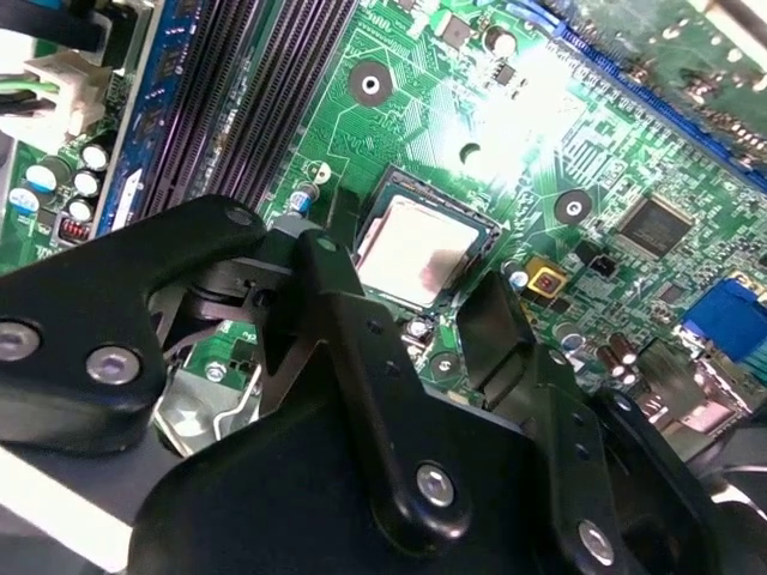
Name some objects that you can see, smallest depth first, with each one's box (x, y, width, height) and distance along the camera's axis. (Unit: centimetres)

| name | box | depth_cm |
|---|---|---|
| blue RAM stick | [96, 0, 110, 236] | 10.5 |
| white power connector | [0, 52, 111, 103] | 11.2 |
| green motherboard | [0, 75, 134, 198] | 15.0 |
| green motherboard | [260, 0, 507, 405] | 15.6 |

